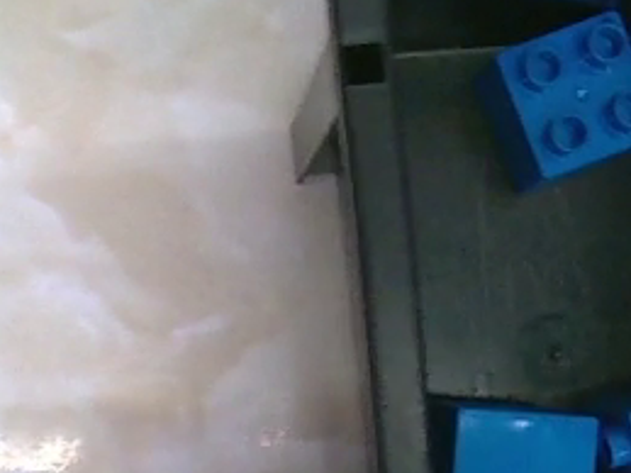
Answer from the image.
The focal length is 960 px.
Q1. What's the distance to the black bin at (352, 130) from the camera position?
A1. Around 165 millimeters

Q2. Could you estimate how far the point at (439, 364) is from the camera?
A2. Around 238 millimeters

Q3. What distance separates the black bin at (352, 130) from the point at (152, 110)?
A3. Around 90 millimeters

